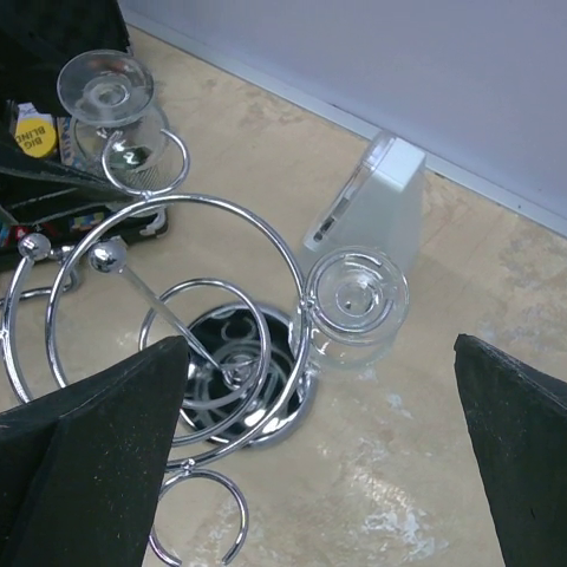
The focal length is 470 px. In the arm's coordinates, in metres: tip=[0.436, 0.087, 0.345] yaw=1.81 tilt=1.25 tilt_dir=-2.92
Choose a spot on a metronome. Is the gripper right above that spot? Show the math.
Metronome: at (375, 207)
Where the gripper would land: (305, 432)
Error right in the picture ~ 0.045 m
Error up in the picture ~ 0.141 m
Picture right, in the arm's axes = (cos(yaw), sin(yaw)) = (cos(1.81), sin(1.81)) = (-0.237, 0.972)
Picture up, in the arm's axes = (-sin(yaw), cos(yaw)) = (-0.972, -0.237)
Move = error right * picture right + error up * picture up = 0.045 * (-0.237, 0.972) + 0.141 * (-0.972, -0.237) = (-0.148, 0.010) m
New position = tip + move = (0.436, 0.087) + (-0.148, 0.010) = (0.288, 0.097) m
Length of the move = sqrt((-0.148)**2 + 0.010**2) = 0.148 m
Lined up (within 0.02 m)? 0.148 >= 0.02, so no
